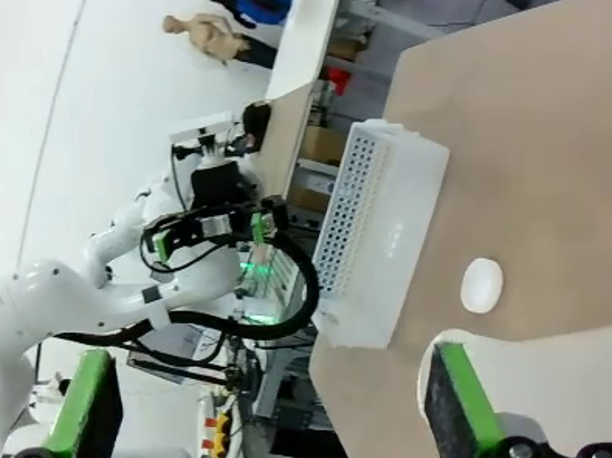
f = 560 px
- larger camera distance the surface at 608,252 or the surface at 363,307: the surface at 363,307
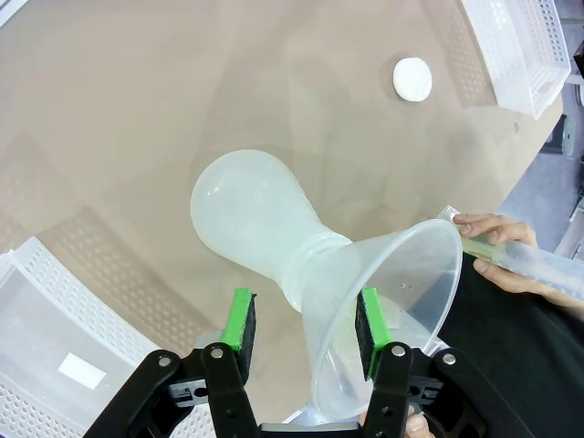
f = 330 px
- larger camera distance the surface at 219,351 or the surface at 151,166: the surface at 151,166
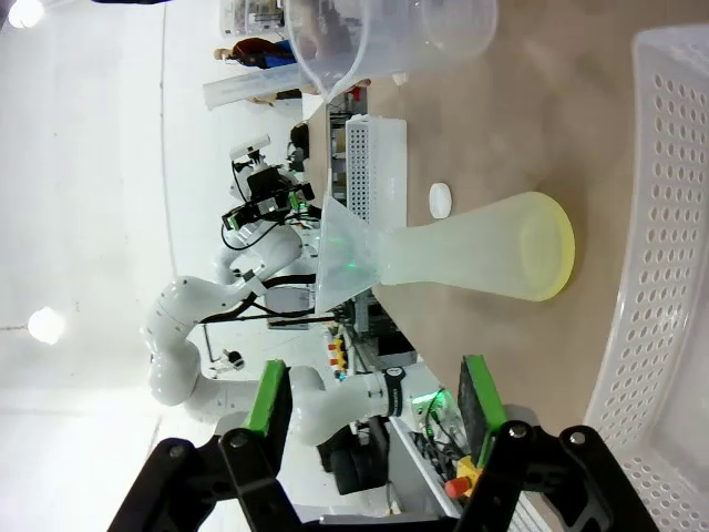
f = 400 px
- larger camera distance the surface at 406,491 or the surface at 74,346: the surface at 74,346
